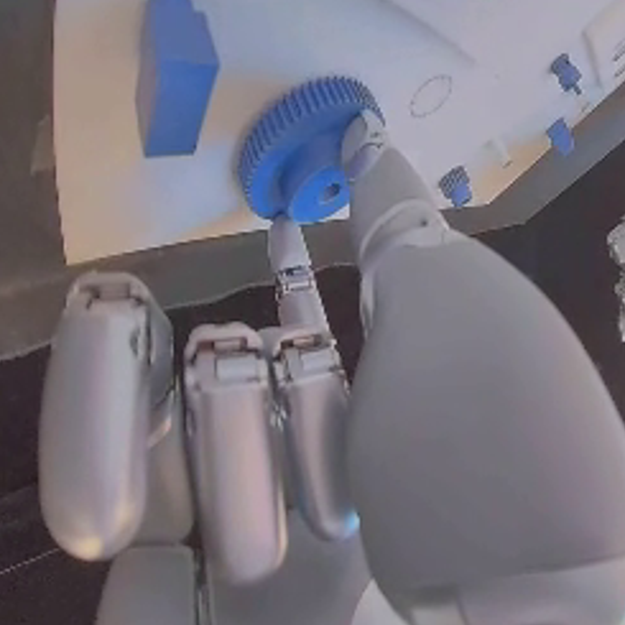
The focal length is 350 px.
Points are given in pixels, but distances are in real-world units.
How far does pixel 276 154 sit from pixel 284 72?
0.023 metres

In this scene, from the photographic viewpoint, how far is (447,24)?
9.0cm

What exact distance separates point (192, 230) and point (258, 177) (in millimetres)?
48

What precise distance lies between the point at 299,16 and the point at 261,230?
0.110 m

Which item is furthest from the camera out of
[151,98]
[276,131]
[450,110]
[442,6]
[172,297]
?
[172,297]

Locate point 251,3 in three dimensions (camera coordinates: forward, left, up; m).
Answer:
(0.075, 0.019, 0.062)

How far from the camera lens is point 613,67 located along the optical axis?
16.0 centimetres

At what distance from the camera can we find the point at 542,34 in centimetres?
12.2

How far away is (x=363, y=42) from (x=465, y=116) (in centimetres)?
10.1

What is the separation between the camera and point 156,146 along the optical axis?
0.070 m

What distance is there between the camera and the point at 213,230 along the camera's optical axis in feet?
0.524

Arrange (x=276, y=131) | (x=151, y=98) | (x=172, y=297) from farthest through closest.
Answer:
(x=172, y=297) > (x=276, y=131) > (x=151, y=98)

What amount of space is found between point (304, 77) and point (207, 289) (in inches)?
5.34

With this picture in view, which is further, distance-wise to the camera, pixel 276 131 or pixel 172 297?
pixel 172 297

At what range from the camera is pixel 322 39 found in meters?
0.094

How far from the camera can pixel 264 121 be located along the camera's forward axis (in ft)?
0.363

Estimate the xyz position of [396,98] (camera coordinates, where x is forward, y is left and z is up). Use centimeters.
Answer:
(13.4, -3.4, 7.4)

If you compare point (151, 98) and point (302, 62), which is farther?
point (302, 62)

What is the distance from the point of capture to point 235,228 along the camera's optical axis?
168 millimetres

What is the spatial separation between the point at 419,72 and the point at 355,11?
0.159 ft

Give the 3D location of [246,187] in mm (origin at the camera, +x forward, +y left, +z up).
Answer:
(124, 25, 36)

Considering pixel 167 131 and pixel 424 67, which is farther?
pixel 424 67

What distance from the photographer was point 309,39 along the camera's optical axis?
0.303ft
